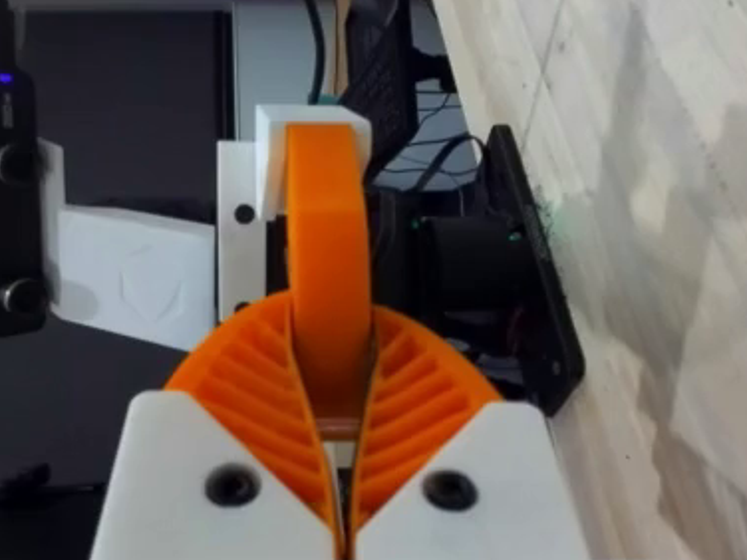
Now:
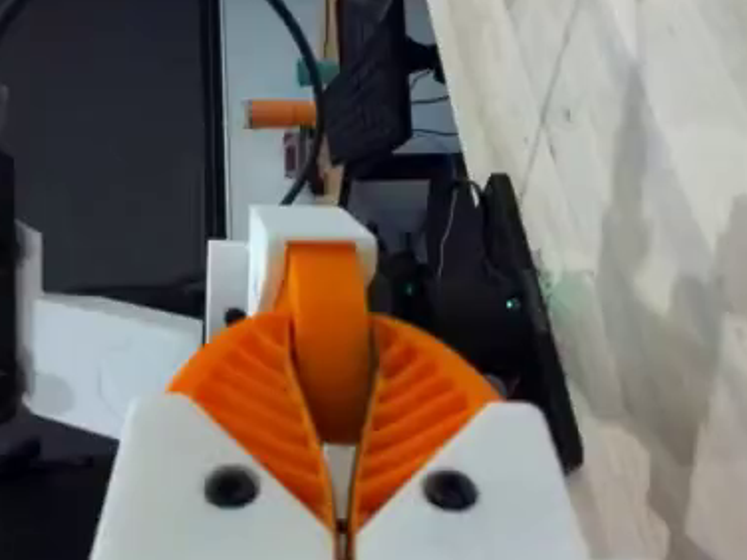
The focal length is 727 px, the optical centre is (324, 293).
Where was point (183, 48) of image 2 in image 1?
[196, 89]
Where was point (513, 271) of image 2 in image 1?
[515, 208]
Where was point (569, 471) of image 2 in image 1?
[571, 389]
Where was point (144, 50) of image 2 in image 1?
[158, 91]
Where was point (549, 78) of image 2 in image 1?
[545, 20]
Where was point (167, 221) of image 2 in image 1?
hidden
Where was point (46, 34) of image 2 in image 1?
[64, 76]
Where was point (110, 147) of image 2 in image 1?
[123, 183]
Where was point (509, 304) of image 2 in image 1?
[512, 237]
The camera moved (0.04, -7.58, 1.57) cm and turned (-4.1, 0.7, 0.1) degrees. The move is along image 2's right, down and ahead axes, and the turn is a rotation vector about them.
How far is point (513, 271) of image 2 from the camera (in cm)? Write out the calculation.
Match in image 1: (515, 208)
Lens distortion: small
With the camera's turn undone = (515, 208) rotated by (4.1, -0.7, -0.1) degrees = (507, 155)
Disparity in y = 155 - 271 = -116 px
Pixels from centre = 155 - 293 = -138 px
Depth = (focal length * move down - pixels from centre * move ahead) / disparity = (727 * (-7.58) - (-138) * 1.57) / (-116) = (-5510.66 - (-216.66)) / (-116) = -5294 / (-116) = 45.6 cm
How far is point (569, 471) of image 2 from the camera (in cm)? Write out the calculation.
Match in image 1: (571, 389)
Lens distortion: small
With the camera's turn undone = (571, 389) rotated by (4.1, -0.7, -0.1) degrees = (560, 336)
Disparity in y = 336 - 471 = -135 px
Pixels from centre = 336 - 293 = 43 px
Depth = (focal length * move down - pixels from centre * move ahead) / disparity = (727 * (-7.58) - 43 * 1.57) / (-135) = (-5510.66 - 67.51) / (-135) = -5578.17 / (-135) = 41.3 cm
